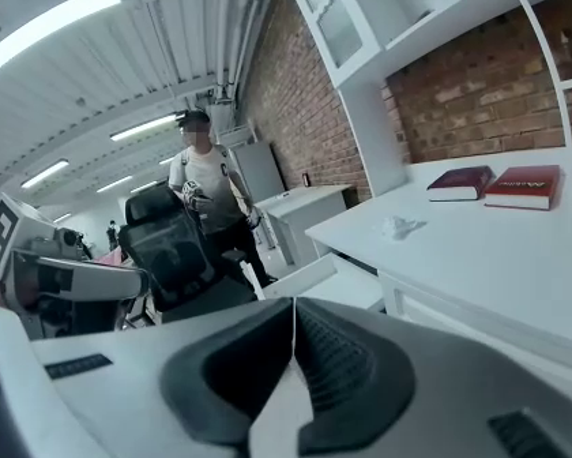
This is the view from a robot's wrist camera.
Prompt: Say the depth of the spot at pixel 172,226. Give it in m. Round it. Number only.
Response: 1.21

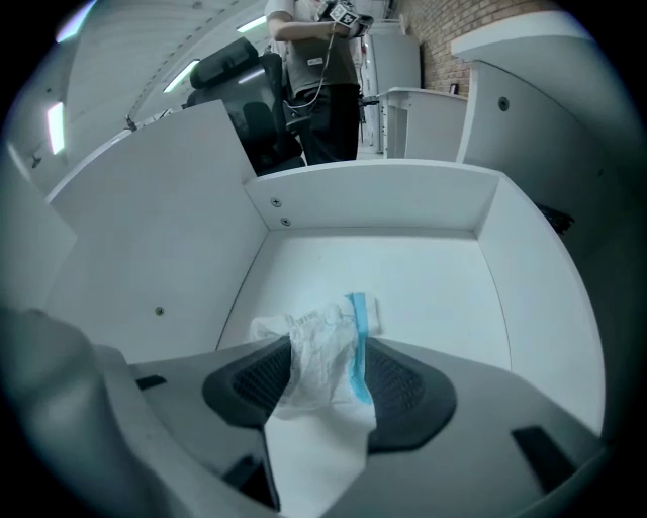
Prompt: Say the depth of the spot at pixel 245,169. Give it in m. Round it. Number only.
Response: 0.17

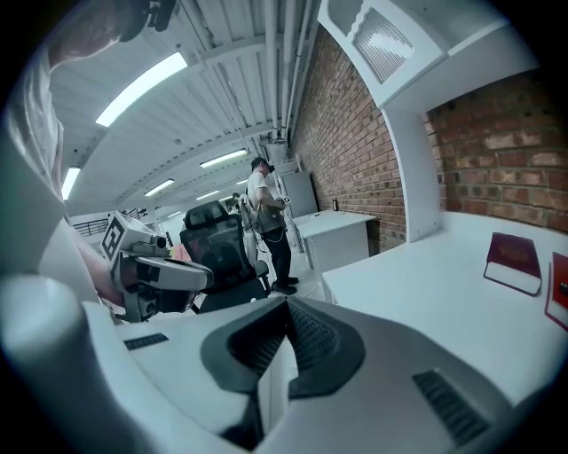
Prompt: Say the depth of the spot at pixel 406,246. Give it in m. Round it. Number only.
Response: 0.39

